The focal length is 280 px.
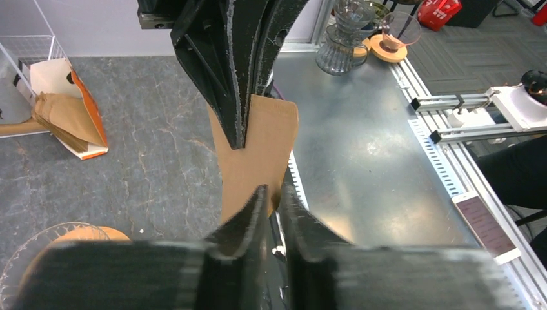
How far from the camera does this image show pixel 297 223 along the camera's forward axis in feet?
0.305

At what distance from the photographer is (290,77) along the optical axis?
2.477 ft

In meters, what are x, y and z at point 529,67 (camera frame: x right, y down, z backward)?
(2.334, -0.816, -2.557)

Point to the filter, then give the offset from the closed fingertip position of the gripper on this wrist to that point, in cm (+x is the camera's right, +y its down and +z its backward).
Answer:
(258, 148), offset (-1.0, -2.3, -2.0)

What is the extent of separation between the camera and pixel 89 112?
0.522 metres

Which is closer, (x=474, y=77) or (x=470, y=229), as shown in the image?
(x=470, y=229)

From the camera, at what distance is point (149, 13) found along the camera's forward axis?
0.164m

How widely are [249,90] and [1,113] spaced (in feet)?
1.990

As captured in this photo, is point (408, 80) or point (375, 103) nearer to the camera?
point (375, 103)

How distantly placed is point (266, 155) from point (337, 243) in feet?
0.299

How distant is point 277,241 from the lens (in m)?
0.514

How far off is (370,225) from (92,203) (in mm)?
528

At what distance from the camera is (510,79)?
2403 millimetres

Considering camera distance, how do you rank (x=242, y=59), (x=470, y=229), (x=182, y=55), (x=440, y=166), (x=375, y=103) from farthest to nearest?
(x=375, y=103) → (x=440, y=166) → (x=470, y=229) → (x=182, y=55) → (x=242, y=59)

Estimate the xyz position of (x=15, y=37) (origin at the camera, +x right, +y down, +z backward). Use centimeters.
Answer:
(-54.4, -24.6, -57.4)

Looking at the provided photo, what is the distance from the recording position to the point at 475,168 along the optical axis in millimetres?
689

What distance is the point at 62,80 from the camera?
51.0 cm

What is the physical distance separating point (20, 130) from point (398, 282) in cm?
73.1
